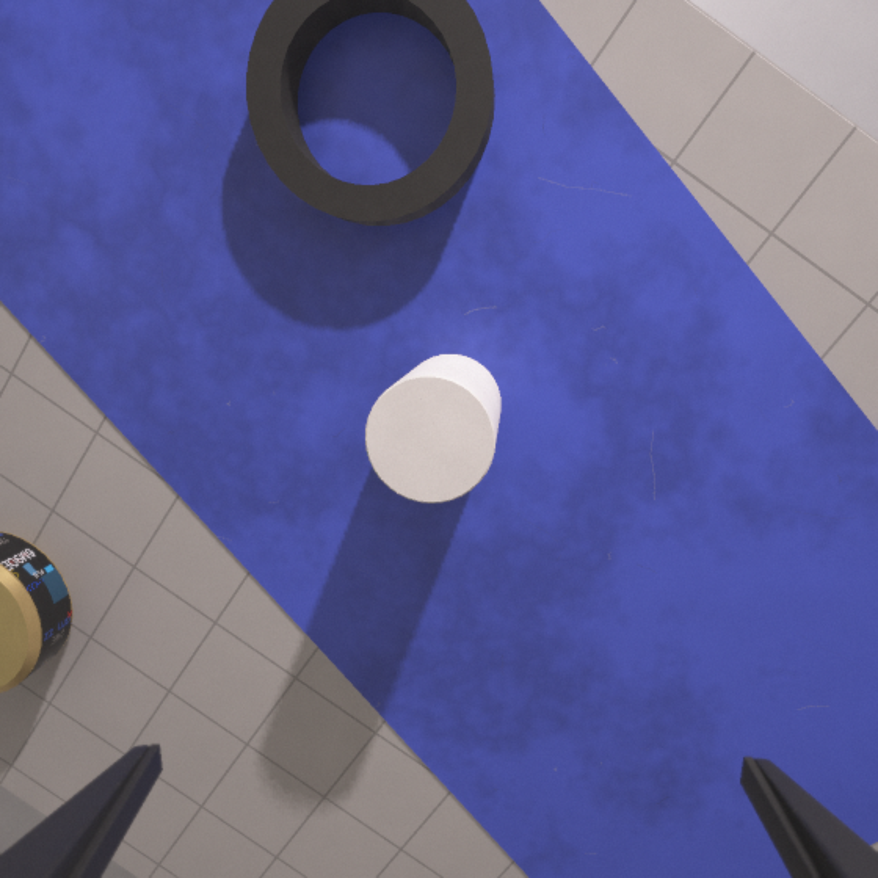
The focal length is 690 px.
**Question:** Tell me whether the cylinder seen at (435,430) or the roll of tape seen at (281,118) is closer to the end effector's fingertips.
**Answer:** The cylinder

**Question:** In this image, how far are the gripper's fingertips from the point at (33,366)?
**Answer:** Around 343 mm

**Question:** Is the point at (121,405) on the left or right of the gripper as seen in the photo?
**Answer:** Left

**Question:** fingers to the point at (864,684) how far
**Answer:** Around 325 mm

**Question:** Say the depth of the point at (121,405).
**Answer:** Around 363 mm

